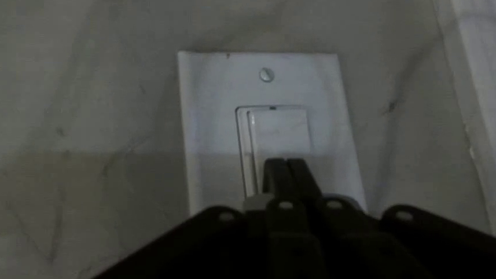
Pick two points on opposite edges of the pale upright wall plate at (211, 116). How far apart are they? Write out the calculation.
Real size ≈ 7.9 cm
Edges: (183, 133), (350, 126)
Size in the image = √((350 − 183)² + (133 − 126)²) = 167 px
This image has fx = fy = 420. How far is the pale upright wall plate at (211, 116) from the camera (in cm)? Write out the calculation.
Depth = focal length × real size / size in the image = 420 × 7.9 / 167 = 19.9 cm
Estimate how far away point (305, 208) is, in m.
0.128
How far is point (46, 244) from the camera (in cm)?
16.0
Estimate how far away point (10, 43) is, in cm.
17.9
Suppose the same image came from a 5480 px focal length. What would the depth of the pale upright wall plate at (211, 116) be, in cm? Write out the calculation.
Depth = focal length × real size / size in the image = 5480 × 7.9 / 167 = 259.2 cm
